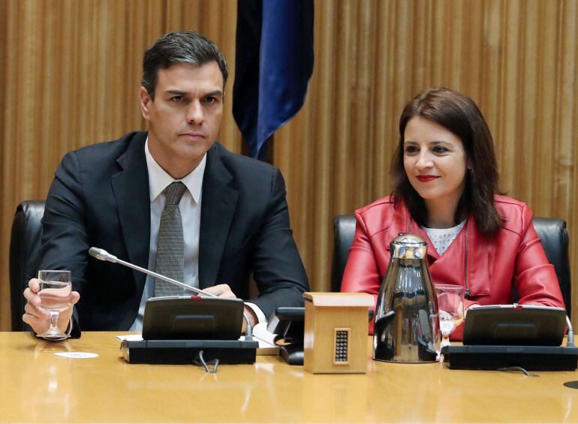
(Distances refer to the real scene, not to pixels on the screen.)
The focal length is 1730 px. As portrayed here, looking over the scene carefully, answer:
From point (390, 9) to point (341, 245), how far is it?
6.93 feet

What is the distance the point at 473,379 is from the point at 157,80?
221 centimetres

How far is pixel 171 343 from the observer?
347cm

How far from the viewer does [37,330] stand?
3.99 meters

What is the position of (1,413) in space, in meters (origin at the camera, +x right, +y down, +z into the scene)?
(-0.42, 0.29, 2.53)

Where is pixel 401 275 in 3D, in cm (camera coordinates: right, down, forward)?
(24, 14, 372)

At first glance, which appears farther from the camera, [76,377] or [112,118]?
[112,118]

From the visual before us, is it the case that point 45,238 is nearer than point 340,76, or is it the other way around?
point 45,238

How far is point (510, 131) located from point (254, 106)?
1.35 meters

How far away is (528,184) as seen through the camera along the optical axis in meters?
7.62

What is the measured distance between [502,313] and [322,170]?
3.83 m

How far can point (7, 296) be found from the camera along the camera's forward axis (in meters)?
7.12

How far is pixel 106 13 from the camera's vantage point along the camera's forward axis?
7160 mm

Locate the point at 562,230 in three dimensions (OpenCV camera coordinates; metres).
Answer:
(0.90, 0.06, 5.68)

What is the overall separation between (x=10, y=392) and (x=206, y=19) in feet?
15.0

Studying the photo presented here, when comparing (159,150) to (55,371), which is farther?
(159,150)

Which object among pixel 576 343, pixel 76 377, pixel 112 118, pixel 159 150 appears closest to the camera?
pixel 76 377

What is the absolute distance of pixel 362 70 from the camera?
7.49 m

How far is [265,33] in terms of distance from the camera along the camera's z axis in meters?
6.57

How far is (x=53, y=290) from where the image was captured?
3869 mm

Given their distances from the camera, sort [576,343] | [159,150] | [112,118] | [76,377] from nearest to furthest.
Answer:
[76,377], [576,343], [159,150], [112,118]

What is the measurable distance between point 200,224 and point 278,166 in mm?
2115

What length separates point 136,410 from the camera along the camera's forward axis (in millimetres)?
2635
